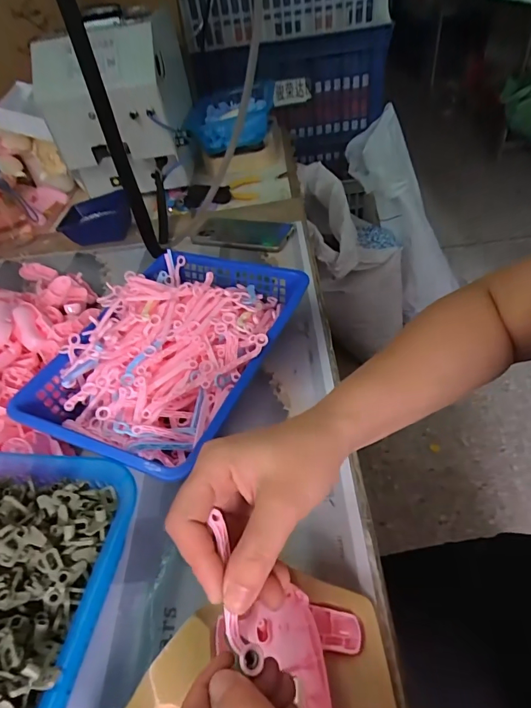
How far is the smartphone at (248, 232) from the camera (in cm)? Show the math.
Edges: (198, 231), (288, 239)
True size across the line of sight ~ 15.0 cm
Size in the image = sqrt((288 - 198)**2 + (239 - 231)**2) = 90 px
Focal length ~ 420 px
Depth = focal length * true size / size in the image = 420 * 15.0 / 90 = 70.0 cm
